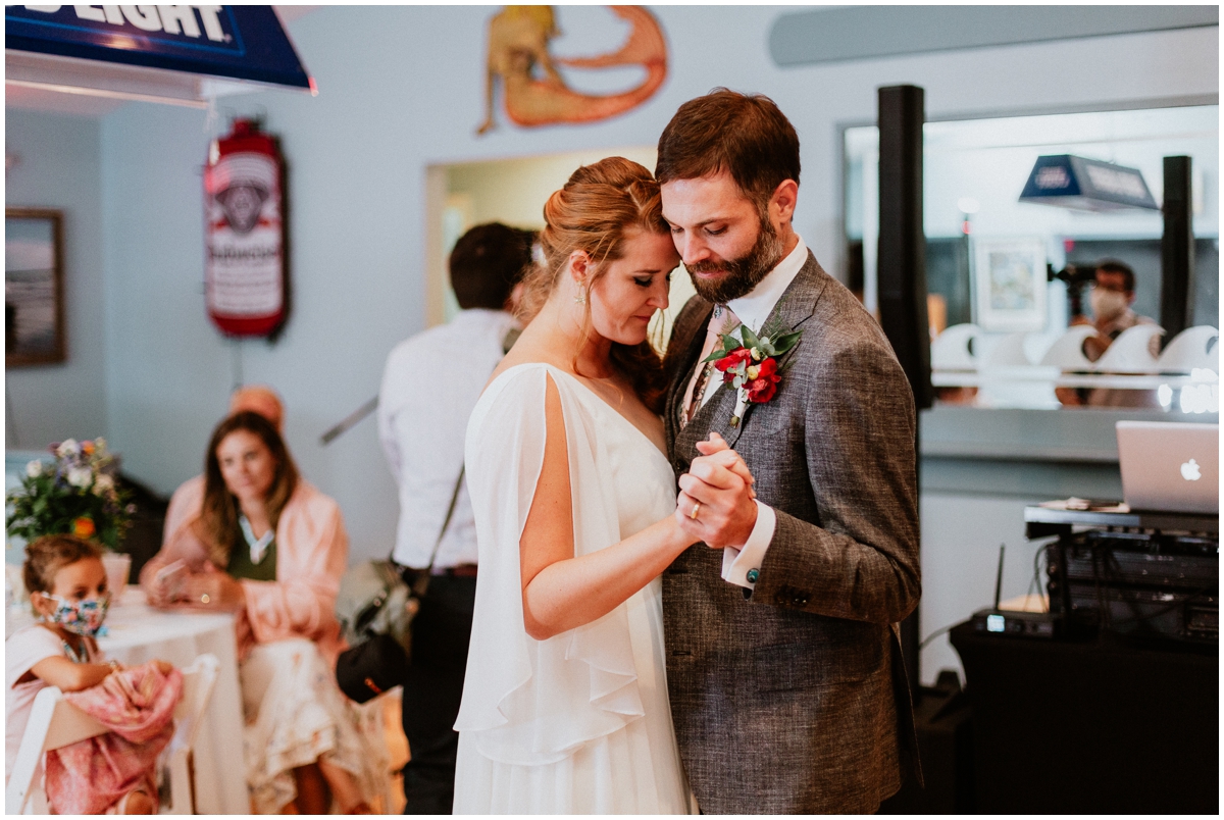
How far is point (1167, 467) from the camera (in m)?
2.68
